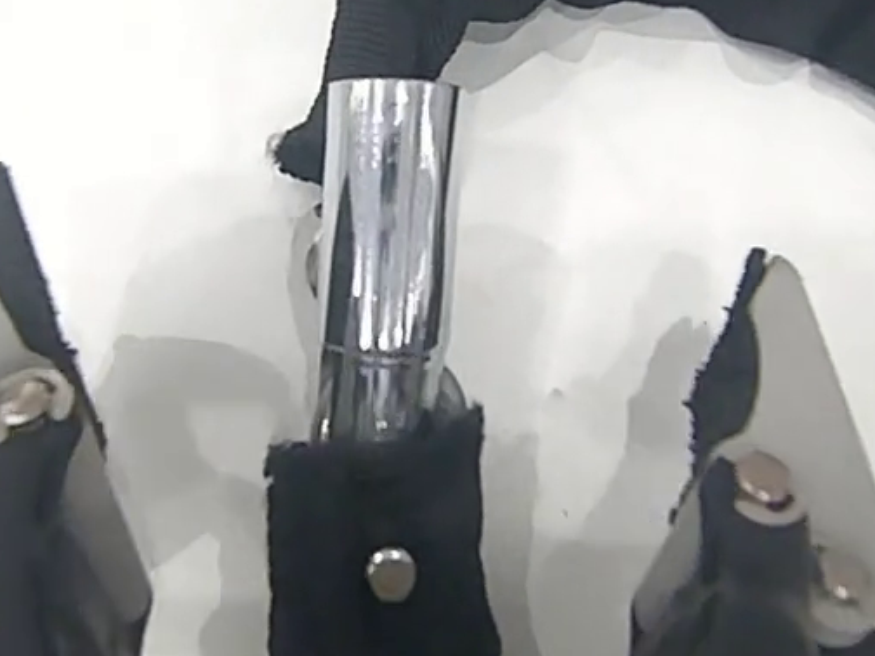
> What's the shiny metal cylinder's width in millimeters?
17
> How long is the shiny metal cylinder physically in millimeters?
46
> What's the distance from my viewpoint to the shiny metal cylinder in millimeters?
105
